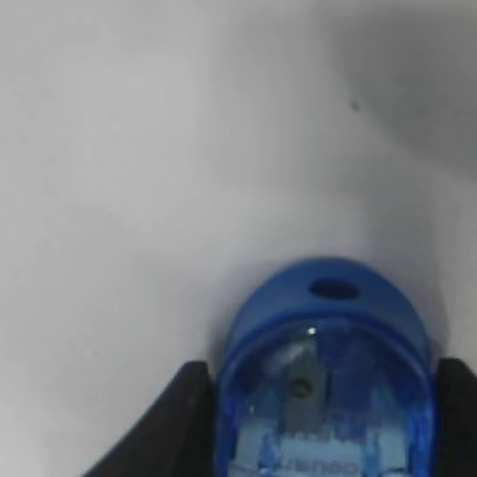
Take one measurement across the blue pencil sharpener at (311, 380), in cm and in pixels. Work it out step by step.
Physical span ≈ 3.3 cm
Edge pixels: (218, 376), (432, 387)
Apparent span = sqrt((432 - 218)^2 + (387 - 376)^2) = 214 px
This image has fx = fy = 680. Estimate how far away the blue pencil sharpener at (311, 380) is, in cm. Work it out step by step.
Depth = focal length * physical span / apparent span = 680 * 3.3 / 214 = 10.5 cm
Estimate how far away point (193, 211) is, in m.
0.11
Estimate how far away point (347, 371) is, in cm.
10.6
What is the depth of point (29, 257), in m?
0.12
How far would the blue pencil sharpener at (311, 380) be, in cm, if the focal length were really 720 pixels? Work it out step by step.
Depth = focal length * physical span / apparent span = 720 * 3.3 / 214 = 11.1 cm
